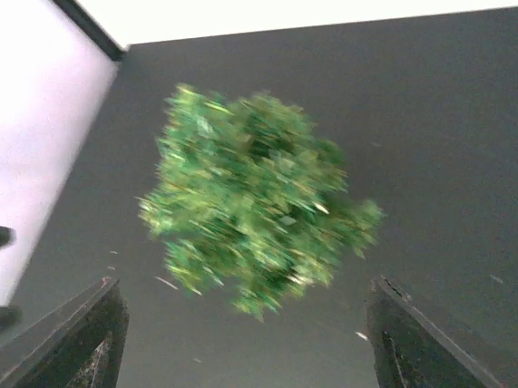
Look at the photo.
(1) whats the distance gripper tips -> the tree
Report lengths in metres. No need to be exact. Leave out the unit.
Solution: 0.16
